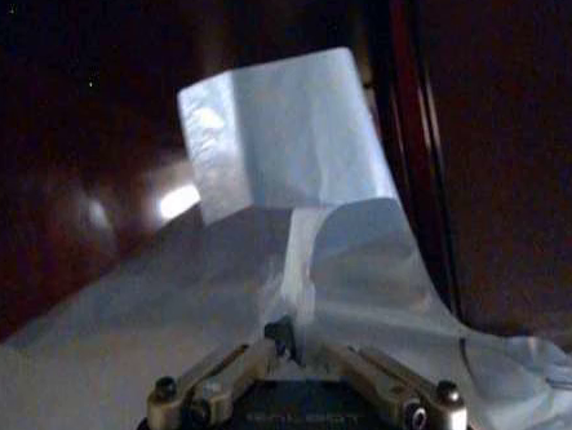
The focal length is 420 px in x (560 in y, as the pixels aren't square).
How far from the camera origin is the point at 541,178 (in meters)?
0.313

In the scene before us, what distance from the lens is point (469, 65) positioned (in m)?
0.333

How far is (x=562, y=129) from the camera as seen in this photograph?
1.032 feet

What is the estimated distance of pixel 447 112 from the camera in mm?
336

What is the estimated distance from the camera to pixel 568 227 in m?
0.309

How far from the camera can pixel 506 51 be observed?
32.8 centimetres

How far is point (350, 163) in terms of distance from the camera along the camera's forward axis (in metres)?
0.253

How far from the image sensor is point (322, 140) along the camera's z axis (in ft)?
0.833

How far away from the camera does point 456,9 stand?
334 millimetres
